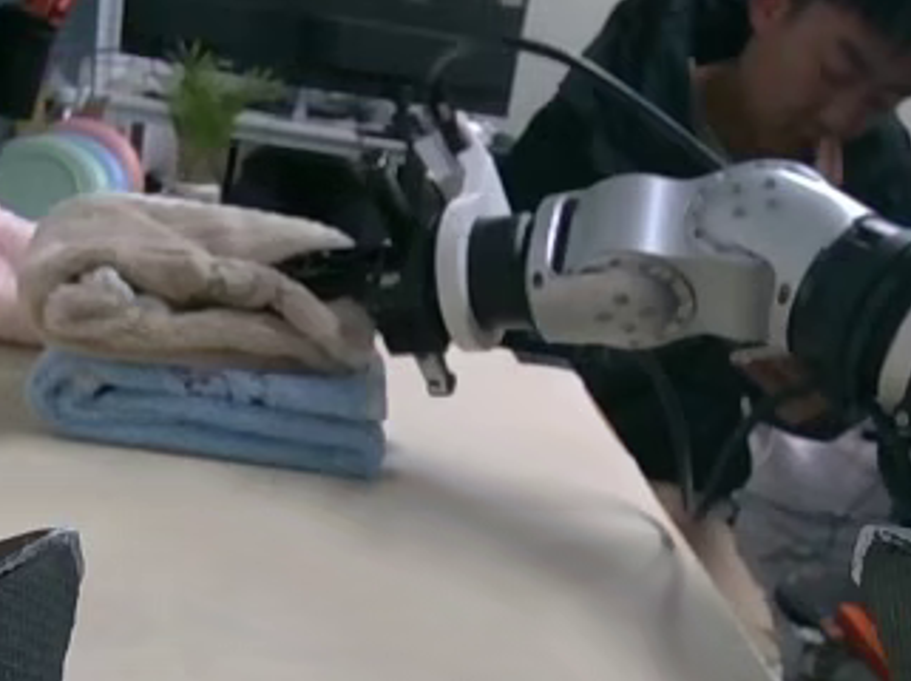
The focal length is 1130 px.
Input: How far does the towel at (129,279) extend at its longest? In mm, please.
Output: 120 mm
